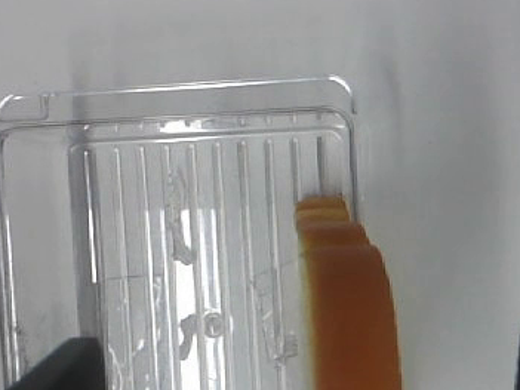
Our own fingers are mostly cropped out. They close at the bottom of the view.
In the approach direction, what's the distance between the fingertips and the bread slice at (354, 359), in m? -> The bread slice at (354, 359) is 0.044 m ahead.
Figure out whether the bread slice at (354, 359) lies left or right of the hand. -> Easy: right.
